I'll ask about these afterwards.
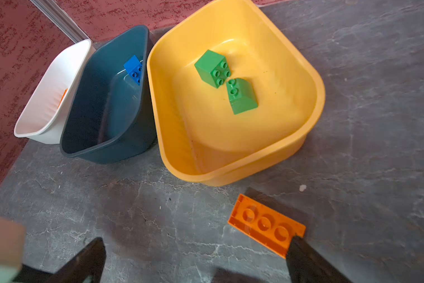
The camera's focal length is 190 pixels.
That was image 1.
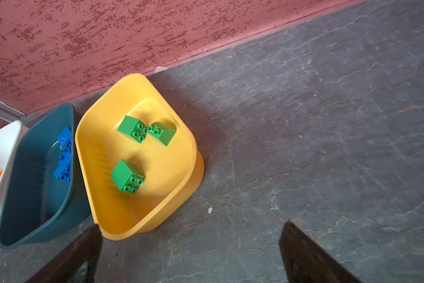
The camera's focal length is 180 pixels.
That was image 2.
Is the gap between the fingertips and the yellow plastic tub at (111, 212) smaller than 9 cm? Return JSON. {"value": false}
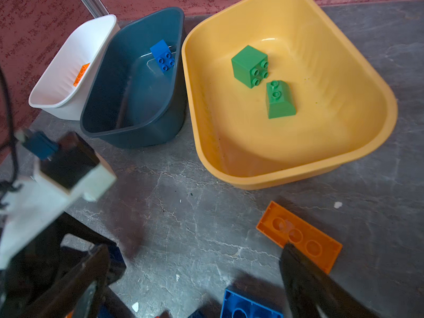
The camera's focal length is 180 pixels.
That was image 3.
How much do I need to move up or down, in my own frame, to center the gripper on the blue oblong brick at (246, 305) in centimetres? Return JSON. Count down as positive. {"down_cm": 9.3}
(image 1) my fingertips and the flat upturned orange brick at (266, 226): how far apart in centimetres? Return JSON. {"value_cm": 11.5}
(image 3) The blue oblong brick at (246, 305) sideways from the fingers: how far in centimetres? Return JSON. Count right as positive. {"right_cm": 4.9}
